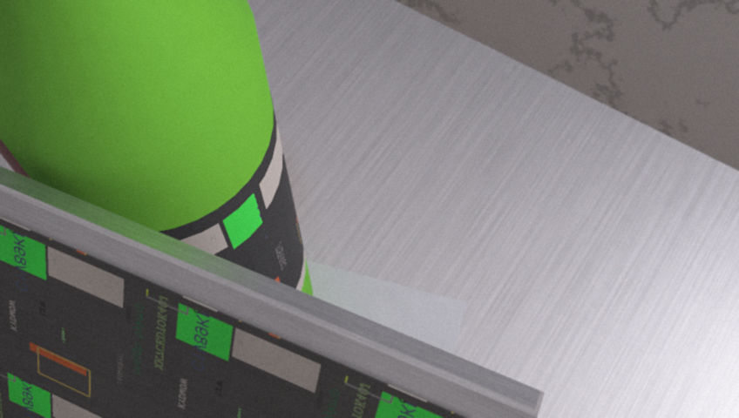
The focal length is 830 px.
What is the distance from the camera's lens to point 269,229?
0.279 metres

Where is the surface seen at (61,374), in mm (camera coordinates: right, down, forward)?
(-83, 45, 224)

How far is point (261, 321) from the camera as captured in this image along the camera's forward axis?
0.187m

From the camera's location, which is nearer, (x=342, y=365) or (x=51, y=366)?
(x=342, y=365)

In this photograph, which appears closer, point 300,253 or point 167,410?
point 167,410

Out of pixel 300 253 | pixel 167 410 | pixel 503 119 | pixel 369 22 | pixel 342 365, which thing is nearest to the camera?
pixel 342 365

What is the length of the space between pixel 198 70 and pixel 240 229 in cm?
7.0

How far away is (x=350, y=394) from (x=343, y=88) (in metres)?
0.279

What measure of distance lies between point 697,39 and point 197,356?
53.5 cm

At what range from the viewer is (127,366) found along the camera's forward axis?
8.33 inches

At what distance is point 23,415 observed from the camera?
0.240m

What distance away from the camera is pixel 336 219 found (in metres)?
0.408

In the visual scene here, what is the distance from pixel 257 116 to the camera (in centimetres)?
23.4

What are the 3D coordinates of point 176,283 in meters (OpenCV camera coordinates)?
(-0.045, 0.017, 0.191)

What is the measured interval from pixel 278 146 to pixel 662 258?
8.52 inches

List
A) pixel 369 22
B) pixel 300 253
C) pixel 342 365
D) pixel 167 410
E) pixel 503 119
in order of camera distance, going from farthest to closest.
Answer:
pixel 369 22, pixel 503 119, pixel 300 253, pixel 167 410, pixel 342 365

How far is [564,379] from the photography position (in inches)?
14.49

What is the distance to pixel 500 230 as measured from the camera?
40.3 centimetres

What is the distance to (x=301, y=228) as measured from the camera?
1.332 ft

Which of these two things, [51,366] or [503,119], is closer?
[51,366]

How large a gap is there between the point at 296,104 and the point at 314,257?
0.296ft

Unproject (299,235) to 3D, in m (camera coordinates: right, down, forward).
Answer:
(-0.028, 0.011, 0.328)

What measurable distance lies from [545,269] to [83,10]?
0.267m
